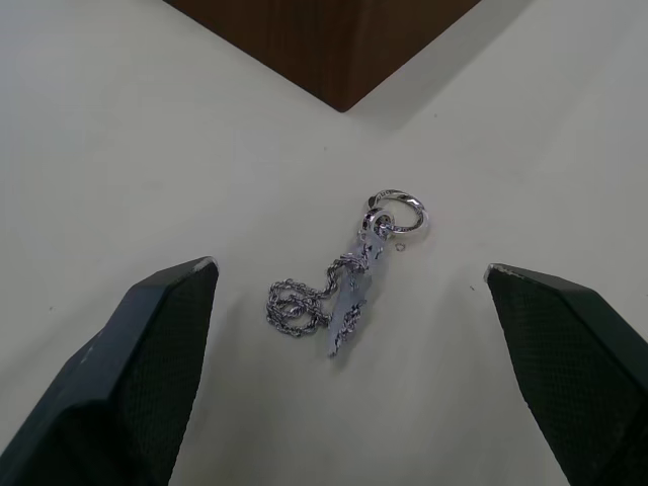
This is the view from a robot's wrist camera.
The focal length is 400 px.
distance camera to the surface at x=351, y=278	11.2 cm.
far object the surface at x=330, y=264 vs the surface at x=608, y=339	The surface at x=330, y=264.
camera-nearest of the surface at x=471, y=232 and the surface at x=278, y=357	The surface at x=278, y=357.
